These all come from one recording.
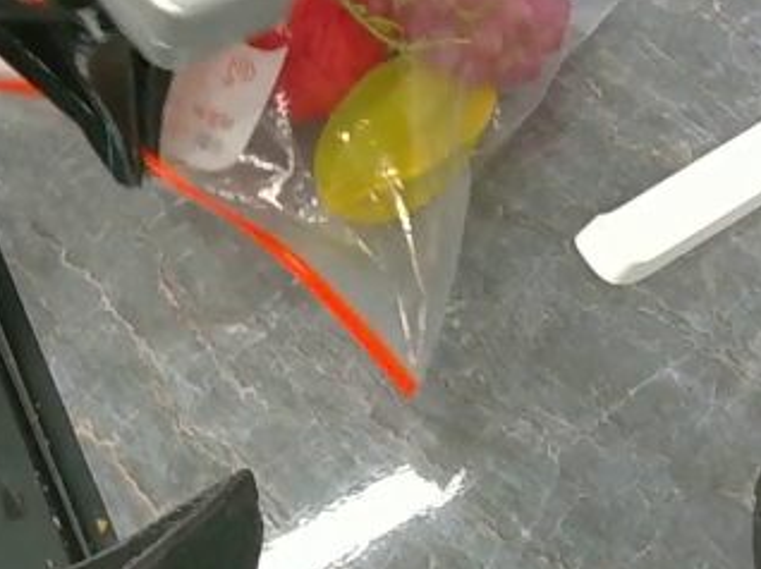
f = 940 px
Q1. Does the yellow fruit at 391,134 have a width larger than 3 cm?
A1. yes

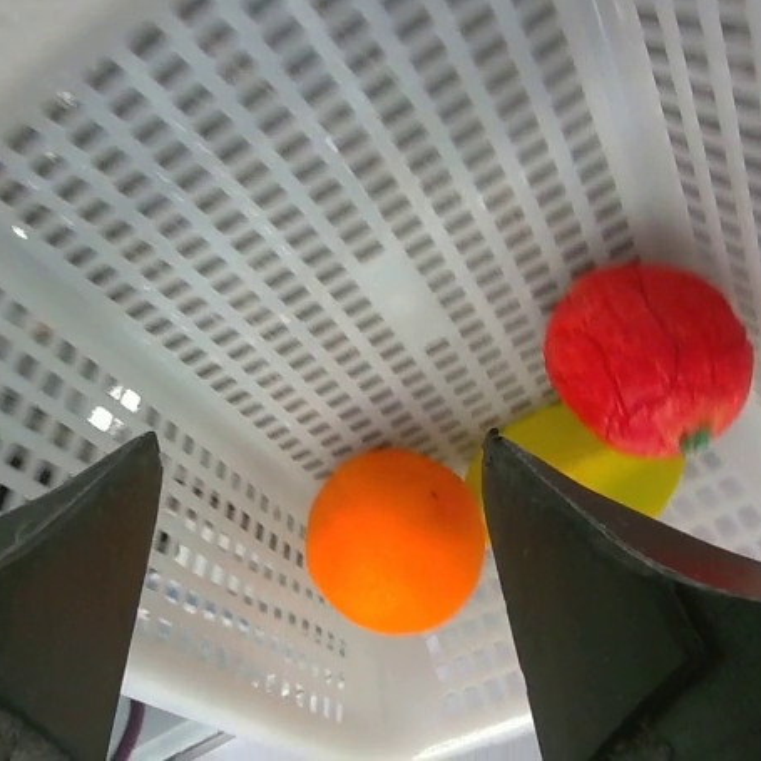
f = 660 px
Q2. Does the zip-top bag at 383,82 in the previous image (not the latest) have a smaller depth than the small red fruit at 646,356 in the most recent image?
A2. no

